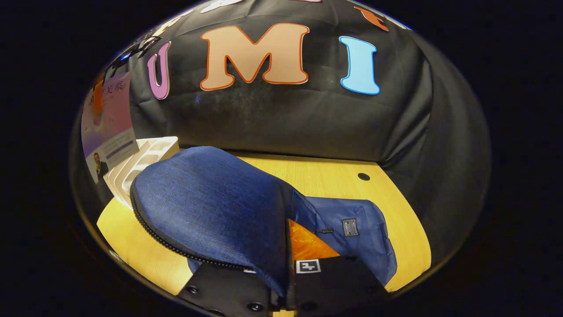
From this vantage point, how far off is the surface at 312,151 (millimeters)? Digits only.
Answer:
512
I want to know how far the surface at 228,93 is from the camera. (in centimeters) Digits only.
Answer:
37.6
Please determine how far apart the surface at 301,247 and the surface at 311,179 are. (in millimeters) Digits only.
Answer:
352
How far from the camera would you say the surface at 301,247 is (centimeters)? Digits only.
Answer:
8.6
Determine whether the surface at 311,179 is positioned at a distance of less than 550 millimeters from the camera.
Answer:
yes
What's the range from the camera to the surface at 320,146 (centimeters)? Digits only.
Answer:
49.7
